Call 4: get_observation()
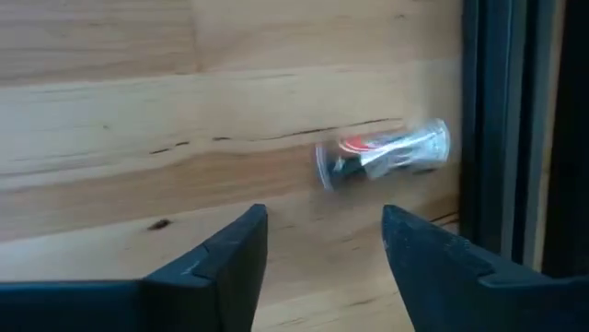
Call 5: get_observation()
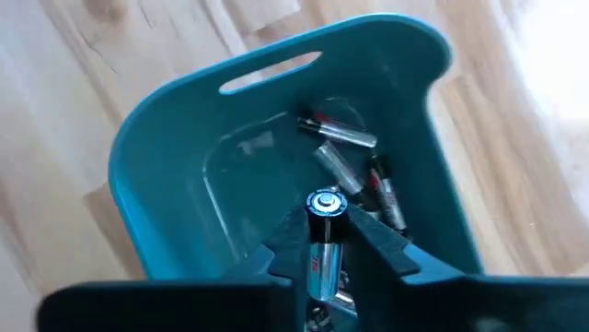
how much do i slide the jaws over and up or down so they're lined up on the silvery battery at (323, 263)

0.2 cm to the left and 1.2 cm down

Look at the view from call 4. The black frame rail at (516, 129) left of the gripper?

no

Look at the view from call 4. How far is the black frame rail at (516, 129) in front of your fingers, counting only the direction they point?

roughly 1.9 cm

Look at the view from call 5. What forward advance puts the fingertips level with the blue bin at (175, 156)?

roughly 5.0 cm

